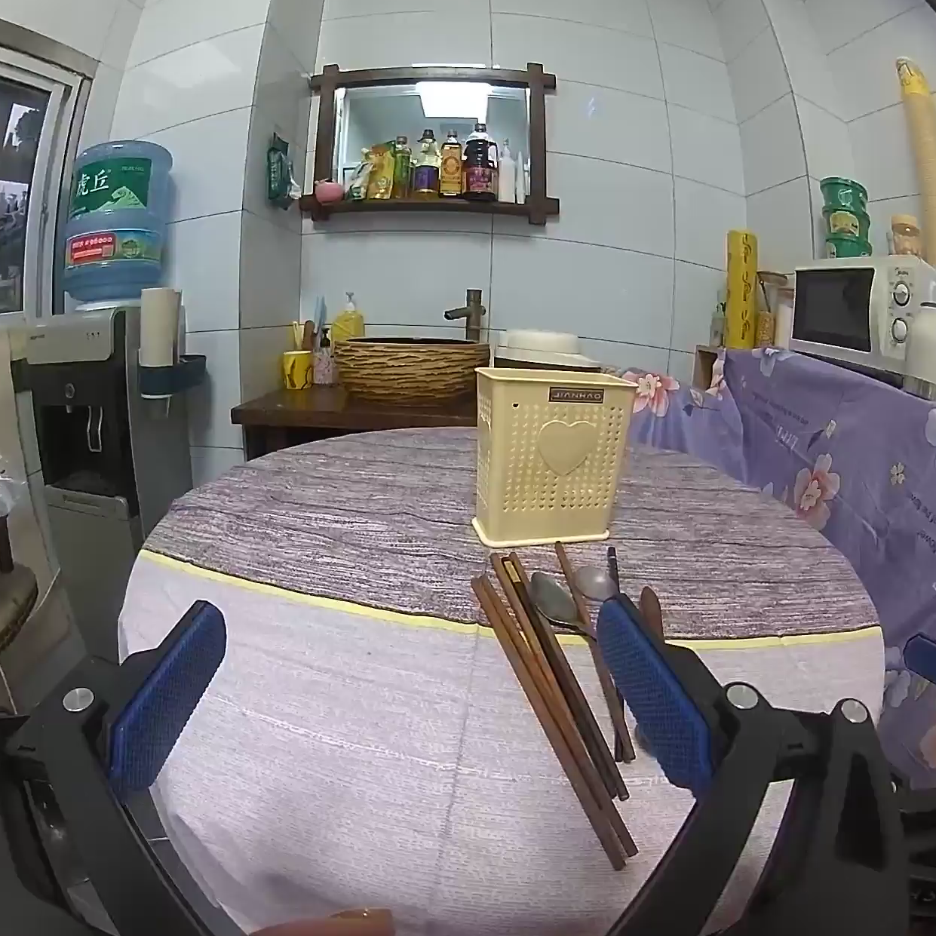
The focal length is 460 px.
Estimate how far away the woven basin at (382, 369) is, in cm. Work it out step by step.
Actual size ≈ 14.7 cm
Opposite edges: (410, 404), (412, 338)
Apparent size = √((412 − 410)² + (404 − 338)²) = 66 px
Distance from the camera = focal length × actual size / apparent size = 460 × 14.7 / 66 = 102.5 cm
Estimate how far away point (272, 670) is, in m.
0.25
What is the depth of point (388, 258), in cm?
130.4
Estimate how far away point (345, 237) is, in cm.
129.8
